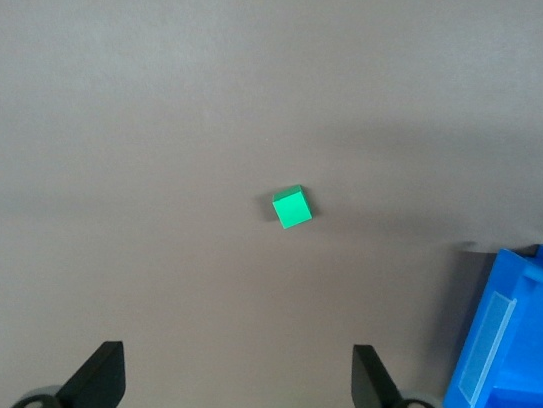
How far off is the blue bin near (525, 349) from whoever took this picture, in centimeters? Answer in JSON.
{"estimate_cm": 52}

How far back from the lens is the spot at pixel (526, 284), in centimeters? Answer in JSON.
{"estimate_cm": 42}

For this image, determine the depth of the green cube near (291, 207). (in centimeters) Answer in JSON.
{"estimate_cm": 44}

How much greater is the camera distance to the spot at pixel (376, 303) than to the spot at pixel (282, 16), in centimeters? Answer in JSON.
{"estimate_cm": 9}

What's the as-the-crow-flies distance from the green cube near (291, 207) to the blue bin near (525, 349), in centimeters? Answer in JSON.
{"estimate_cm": 38}

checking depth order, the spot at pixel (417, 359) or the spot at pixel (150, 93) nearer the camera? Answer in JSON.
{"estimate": "spot at pixel (150, 93)"}

